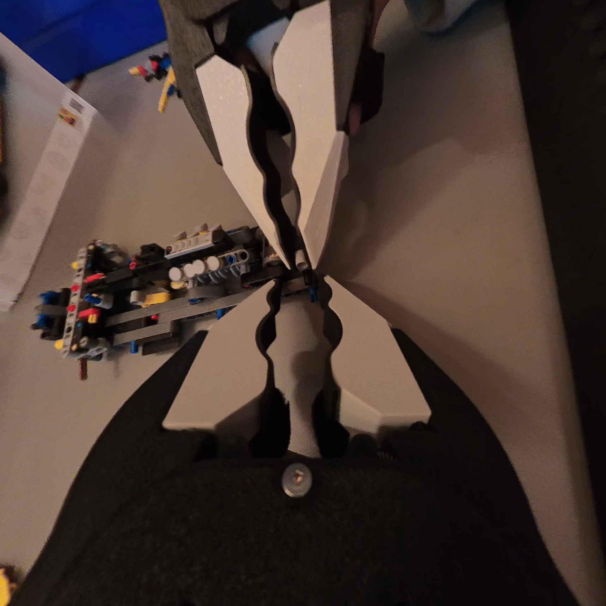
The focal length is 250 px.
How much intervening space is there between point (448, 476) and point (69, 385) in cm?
26.6

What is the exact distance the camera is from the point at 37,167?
27.3 centimetres

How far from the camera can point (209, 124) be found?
124 millimetres

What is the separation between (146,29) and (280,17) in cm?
35.3

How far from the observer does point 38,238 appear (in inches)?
10.63

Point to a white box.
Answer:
[49, 183]

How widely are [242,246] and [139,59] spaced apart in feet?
1.243

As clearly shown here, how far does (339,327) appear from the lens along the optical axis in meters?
0.098

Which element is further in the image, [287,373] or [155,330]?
[155,330]

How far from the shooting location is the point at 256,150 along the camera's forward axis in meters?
0.123

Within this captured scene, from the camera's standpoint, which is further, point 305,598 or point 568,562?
point 568,562

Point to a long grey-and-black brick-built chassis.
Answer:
(157, 292)

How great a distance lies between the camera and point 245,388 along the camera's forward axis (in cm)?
7.2

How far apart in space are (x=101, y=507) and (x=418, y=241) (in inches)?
6.76

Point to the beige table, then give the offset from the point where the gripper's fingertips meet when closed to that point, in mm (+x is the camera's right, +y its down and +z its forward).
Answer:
[426, 229], offset (76, -31, 4)

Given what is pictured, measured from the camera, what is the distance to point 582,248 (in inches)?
4.70

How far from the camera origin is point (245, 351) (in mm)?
84

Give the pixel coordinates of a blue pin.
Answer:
(313,293)

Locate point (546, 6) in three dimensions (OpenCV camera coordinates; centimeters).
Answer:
(15.3, -18.7, 16.0)

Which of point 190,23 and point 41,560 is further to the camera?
point 190,23

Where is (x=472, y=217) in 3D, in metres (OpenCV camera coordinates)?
(0.101, -0.051, 0.151)
